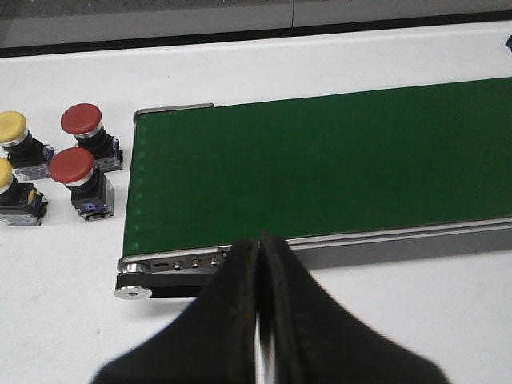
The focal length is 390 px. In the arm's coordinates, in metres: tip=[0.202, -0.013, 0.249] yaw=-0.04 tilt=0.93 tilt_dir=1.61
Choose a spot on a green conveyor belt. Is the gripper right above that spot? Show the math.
Green conveyor belt: at (413, 156)
Spot straight below the gripper: (274, 380)
Gap right in the picture ≈ 0.125 m
Gap up in the picture ≈ 0.171 m
Picture right, in the arm's axes = (cos(yaw), sin(yaw)) = (cos(-0.04), sin(-0.04)) = (0.999, -0.040)
Picture up, in the arm's axes = (-sin(yaw), cos(yaw)) = (0.040, 0.999)
Move = gap right × picture right + gap up × picture up = 0.125 × (0.999, -0.040) + 0.171 × (0.040, 0.999) = (0.132, 0.166) m
New position = tip + move = (0.202, -0.013) + (0.132, 0.166) = (0.334, 0.153) m
Length of the move = √(0.132² + 0.166²) = 0.212 m
Lined up (within 0.02 m)? 0.212 ≥ 0.02, so no
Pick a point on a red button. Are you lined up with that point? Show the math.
Red button: at (81, 119)
Spot straight below the gripper: (274, 380)
Gap right in the picture ≈ -0.181 m
Gap up in the picture ≈ 0.211 m
Picture right, in the arm's axes = (cos(yaw), sin(yaw)) = (cos(-0.04), sin(-0.04)) = (0.999, -0.040)
Picture up, in the arm's axes = (-sin(yaw), cos(yaw)) = (0.040, 0.999)
Move = gap right × picture right + gap up × picture up = -0.181 × (0.999, -0.040) + 0.211 × (0.040, 0.999) = (-0.172, 0.218) m
New position = tip + move = (0.202, -0.013) + (-0.172, 0.218) = (0.030, 0.205) m
Length of the move = √((-0.172)² + 0.218²) = 0.278 m
Lined up (within 0.02 m)? 0.278 ≥ 0.02, so no
